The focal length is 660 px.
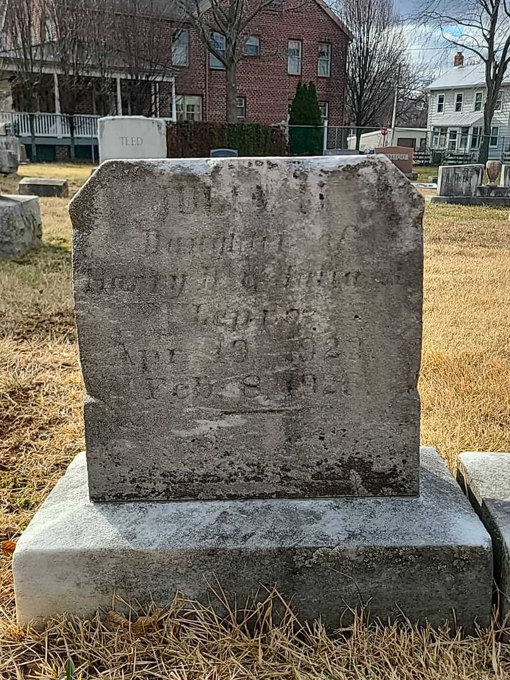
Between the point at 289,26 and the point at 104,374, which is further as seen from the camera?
the point at 289,26

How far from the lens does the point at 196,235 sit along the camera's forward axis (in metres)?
2.00

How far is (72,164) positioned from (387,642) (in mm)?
25200

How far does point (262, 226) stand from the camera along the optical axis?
6.56ft

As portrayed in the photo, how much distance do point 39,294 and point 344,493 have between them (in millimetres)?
4397

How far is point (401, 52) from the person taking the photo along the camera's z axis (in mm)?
42438

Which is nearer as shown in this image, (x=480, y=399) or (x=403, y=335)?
(x=403, y=335)

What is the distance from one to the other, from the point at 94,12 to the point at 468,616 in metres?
31.0

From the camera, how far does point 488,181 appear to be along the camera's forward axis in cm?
2083

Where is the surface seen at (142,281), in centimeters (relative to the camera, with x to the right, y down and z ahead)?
(-35, -18, 204)

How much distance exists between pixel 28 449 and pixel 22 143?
89.3ft

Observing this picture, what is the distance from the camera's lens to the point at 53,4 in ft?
90.1

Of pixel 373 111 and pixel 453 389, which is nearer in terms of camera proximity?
pixel 453 389

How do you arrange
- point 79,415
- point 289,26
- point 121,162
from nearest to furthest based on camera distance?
point 121,162 → point 79,415 → point 289,26

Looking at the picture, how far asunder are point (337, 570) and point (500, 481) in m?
0.71

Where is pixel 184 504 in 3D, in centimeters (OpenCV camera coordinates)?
(-23, 55, 219)

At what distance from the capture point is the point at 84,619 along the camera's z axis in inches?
78.9

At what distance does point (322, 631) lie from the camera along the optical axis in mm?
1941

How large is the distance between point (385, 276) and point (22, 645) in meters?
1.53

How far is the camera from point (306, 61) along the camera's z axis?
34031 mm

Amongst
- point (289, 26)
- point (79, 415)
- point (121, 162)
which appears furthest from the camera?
point (289, 26)

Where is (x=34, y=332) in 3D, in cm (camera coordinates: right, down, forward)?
(-164, -6, 491)

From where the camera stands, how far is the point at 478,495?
87.3 inches
